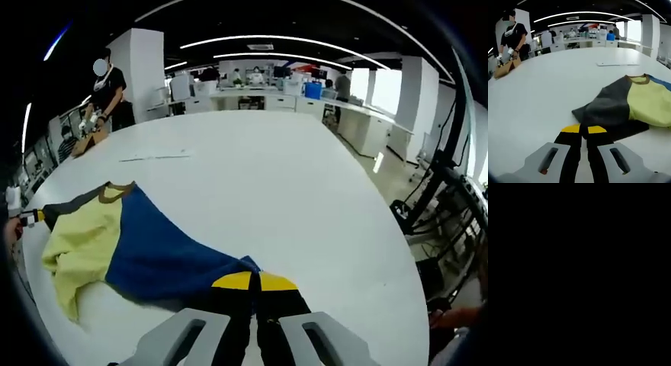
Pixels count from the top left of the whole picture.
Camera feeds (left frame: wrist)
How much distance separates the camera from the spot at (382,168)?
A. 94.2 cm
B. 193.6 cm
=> B
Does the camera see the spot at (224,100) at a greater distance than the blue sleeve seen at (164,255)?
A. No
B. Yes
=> B
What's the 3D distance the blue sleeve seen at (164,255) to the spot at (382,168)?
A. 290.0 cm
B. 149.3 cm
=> A
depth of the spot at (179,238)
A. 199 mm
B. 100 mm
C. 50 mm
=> A
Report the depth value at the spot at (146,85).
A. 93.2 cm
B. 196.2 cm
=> B
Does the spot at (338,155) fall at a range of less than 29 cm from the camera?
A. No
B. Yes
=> A
